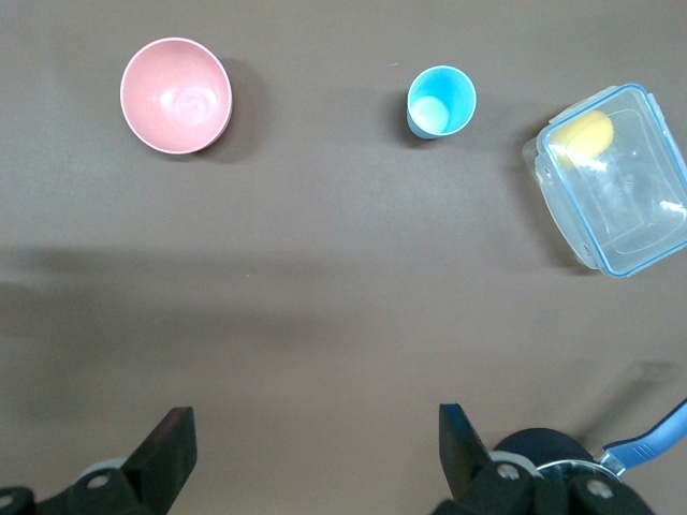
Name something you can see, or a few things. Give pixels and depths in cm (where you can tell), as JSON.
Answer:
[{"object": "pink bowl", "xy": [176, 97], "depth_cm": 53.7}, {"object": "clear box", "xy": [612, 177]}]

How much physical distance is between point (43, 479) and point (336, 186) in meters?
0.612

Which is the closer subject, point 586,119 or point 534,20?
point 586,119

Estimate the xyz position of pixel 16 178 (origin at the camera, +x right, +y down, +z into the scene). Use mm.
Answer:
(-452, -111, 565)

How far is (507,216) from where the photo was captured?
1.842 feet

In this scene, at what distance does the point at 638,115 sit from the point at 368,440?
0.545 m

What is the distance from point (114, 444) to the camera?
60.5 centimetres

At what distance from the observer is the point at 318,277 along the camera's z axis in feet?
1.881

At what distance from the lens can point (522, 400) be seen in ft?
1.933

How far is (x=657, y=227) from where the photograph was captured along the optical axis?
0.495 m

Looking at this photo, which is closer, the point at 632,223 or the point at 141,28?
the point at 632,223

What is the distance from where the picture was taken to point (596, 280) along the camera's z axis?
0.569m

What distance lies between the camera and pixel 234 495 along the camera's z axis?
612 millimetres

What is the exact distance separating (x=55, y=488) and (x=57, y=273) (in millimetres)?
326

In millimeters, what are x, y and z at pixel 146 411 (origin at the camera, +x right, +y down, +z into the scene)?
(-290, 221, 599)

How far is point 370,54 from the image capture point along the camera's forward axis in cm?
54.2

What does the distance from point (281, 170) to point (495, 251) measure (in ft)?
1.019
